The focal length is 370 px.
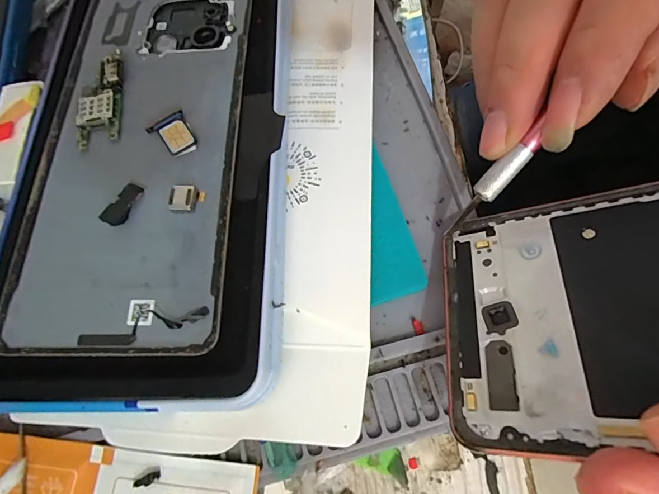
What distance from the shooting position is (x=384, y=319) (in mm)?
131

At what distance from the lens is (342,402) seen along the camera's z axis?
0.11 meters

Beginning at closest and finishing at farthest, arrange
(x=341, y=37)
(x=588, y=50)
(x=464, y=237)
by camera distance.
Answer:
(x=588, y=50) → (x=464, y=237) → (x=341, y=37)

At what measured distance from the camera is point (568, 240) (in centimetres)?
11.5

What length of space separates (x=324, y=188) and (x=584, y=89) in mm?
84

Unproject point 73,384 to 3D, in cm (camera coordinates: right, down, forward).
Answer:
(-7.6, 4.1, 10.9)

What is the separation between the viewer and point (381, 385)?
12.4 centimetres

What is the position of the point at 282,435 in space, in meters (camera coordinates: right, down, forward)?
(-0.014, 0.056, 0.108)

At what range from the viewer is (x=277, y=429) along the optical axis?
0.358 feet

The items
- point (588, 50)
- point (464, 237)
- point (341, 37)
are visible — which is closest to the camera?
point (588, 50)

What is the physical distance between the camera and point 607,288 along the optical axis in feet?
0.34

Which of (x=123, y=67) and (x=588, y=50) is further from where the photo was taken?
(x=123, y=67)

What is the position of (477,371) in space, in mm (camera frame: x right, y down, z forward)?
(44, 37, 109)

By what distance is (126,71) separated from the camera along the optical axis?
0.486ft

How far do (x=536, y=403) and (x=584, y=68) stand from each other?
0.306 ft

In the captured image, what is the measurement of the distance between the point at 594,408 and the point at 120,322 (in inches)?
5.33

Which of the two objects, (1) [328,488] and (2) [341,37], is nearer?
(1) [328,488]

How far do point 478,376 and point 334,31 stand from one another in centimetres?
15.3

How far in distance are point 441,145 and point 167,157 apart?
0.11 metres

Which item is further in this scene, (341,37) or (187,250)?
(341,37)

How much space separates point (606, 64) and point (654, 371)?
0.08 m

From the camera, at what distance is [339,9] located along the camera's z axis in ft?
0.56

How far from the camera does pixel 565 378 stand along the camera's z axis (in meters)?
0.10
